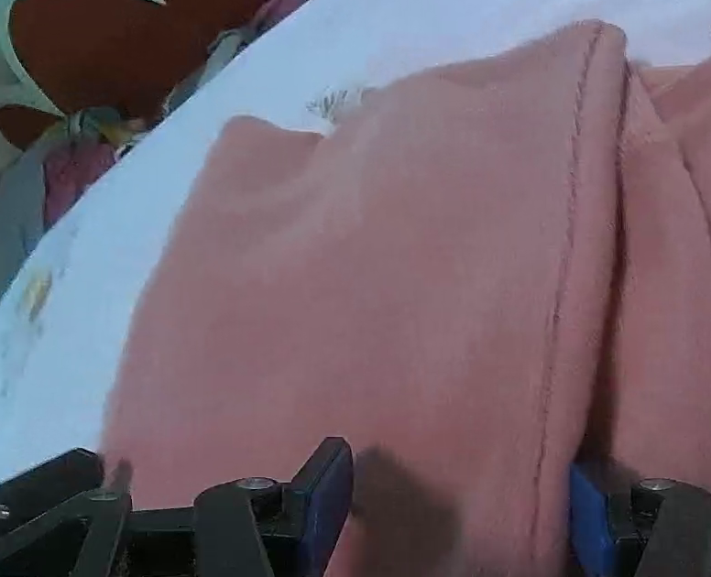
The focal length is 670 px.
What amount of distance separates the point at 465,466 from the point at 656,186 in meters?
0.079

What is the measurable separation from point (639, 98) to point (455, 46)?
5.80 inches

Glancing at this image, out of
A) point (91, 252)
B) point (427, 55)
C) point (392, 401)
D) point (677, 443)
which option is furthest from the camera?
point (91, 252)

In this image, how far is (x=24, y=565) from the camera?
0.073 metres

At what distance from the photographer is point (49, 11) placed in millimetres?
1600

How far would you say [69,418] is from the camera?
17.94 inches

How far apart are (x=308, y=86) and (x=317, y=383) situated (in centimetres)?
27.6

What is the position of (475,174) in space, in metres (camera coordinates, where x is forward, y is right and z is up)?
(0.167, 0.030, 0.029)

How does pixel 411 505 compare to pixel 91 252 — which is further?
pixel 91 252

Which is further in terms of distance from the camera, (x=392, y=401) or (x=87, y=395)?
(x=87, y=395)

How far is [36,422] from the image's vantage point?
0.512 metres

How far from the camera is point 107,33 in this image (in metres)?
1.629

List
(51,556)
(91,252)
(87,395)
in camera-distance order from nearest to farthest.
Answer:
(51,556)
(87,395)
(91,252)

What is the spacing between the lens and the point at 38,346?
24.35 inches

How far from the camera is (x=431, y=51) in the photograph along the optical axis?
0.308 metres

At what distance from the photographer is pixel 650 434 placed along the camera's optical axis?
12.5 centimetres

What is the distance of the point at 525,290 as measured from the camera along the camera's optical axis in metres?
0.140

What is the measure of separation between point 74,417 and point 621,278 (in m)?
0.412

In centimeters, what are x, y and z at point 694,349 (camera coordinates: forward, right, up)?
(13.5, 7.4, -1.4)

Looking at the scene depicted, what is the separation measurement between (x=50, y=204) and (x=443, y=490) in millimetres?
1678

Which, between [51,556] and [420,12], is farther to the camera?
[420,12]

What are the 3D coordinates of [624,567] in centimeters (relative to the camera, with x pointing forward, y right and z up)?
(8.3, 3.6, -3.9)

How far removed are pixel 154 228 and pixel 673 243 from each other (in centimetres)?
43.0
